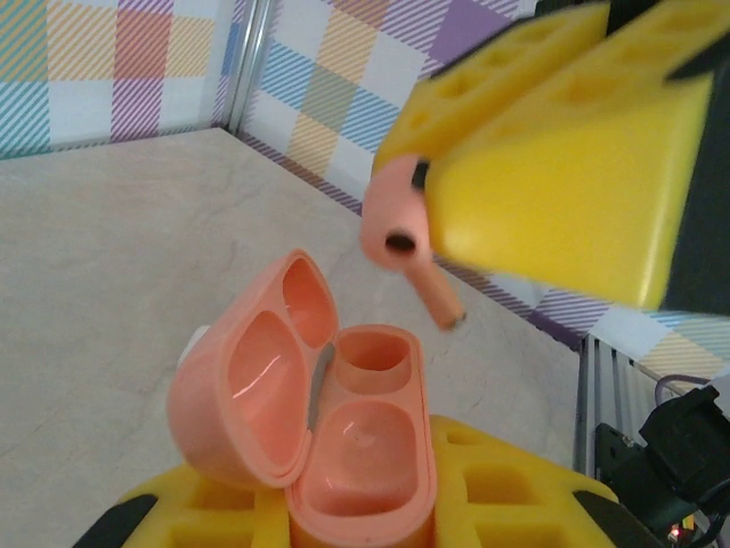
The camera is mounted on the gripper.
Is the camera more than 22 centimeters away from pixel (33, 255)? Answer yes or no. yes
